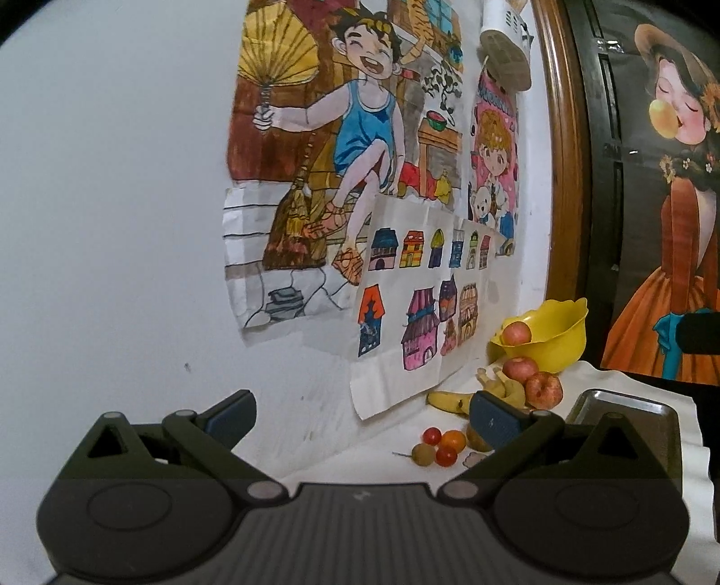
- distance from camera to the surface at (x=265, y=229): 25.9 cm
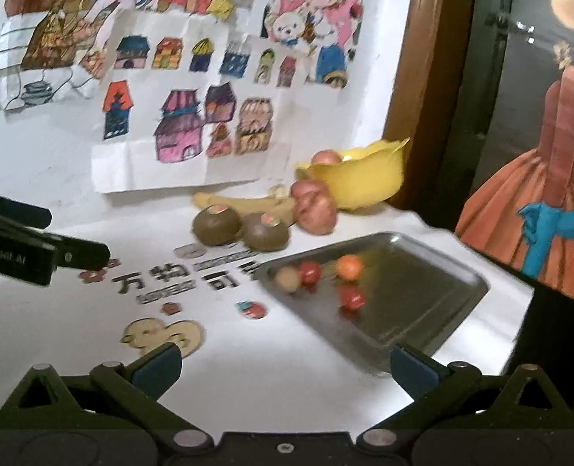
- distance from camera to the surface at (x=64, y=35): 26.5 cm
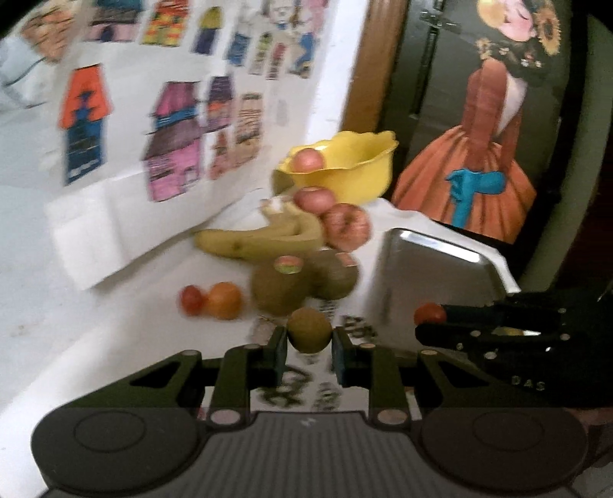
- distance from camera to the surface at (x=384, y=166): 42.5 cm
